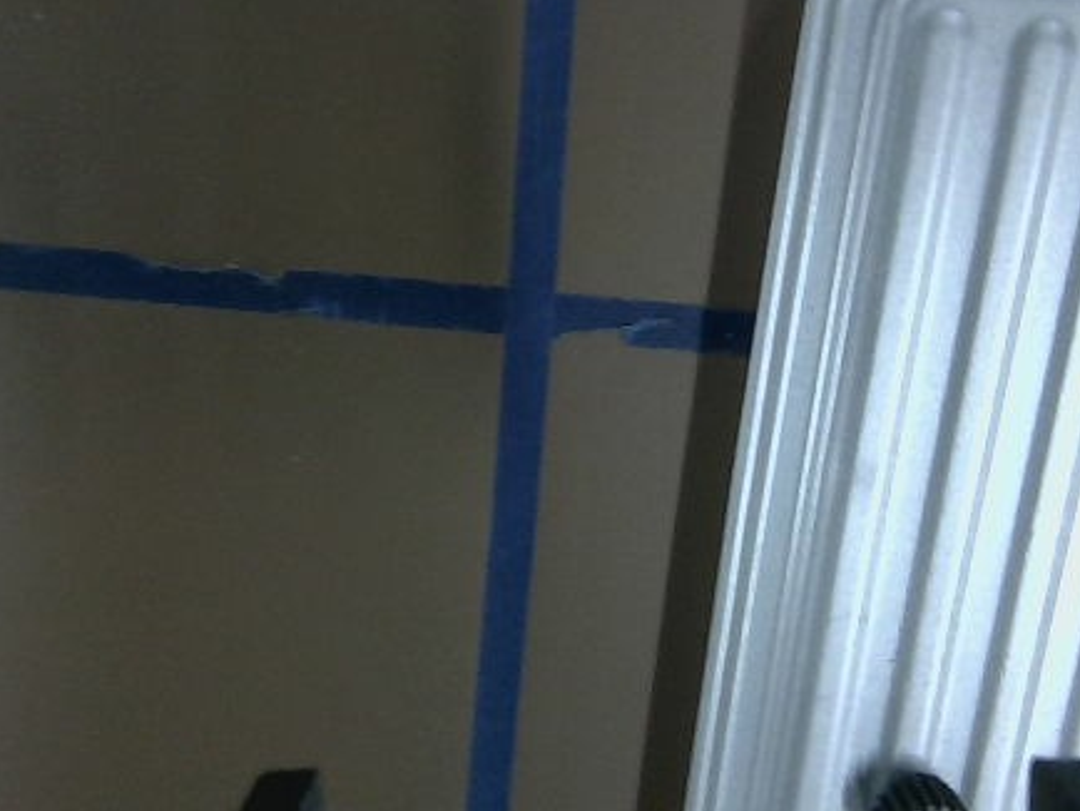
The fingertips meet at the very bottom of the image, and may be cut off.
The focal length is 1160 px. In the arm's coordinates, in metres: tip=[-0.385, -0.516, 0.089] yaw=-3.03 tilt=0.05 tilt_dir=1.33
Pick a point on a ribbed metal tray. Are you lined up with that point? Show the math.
Ribbed metal tray: pixel (1073, 401)
Where the gripper would land: (644, 566)
Offset right in the image ≈ 0.091 m
Offset up in the image ≈ 0.035 m
Image right, in the arm's axes = (cos(yaw), sin(yaw)) = (cos(-3.03), sin(-3.03)) = (-0.994, -0.111)
Image up, in the arm's axes = (-sin(yaw), cos(yaw)) = (0.111, -0.994)
Move = offset right × image right + offset up × image up = 0.091 × (-0.994, -0.111) + 0.035 × (0.111, -0.994) = (-0.087, -0.045) m
Target = tip + move = (-0.385, -0.516) + (-0.087, -0.045) = (-0.472, -0.561) m
Distance to move = √((-0.087)² + (-0.045)²) = 0.098 m
Lined up (within 0.02 m)? 0.098 ≥ 0.02, so no
